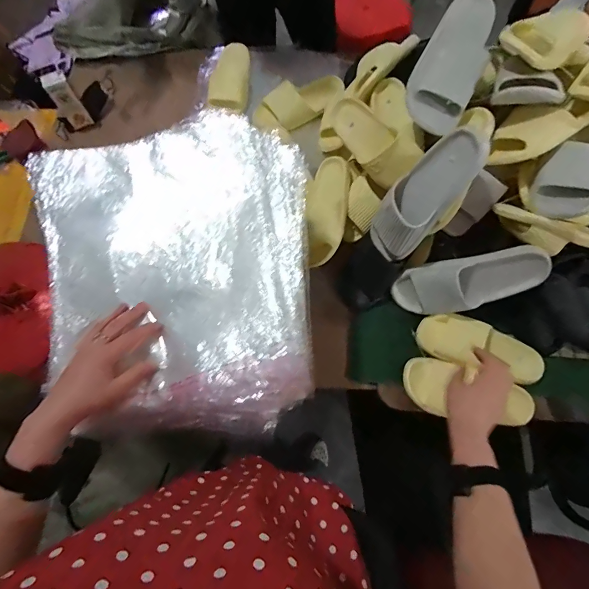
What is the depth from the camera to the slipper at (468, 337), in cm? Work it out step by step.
Edges: (417, 327), (544, 367)
Actual span across the line of sight ≈ 28.2 cm
Span in pixels = √((544 - 417)² + (367 - 327)²) = 133 px
Focal length ≈ 360 px
Depth = focal length · actual span / span in pixels = 360 · 28.2 / 133 = 76.3 cm
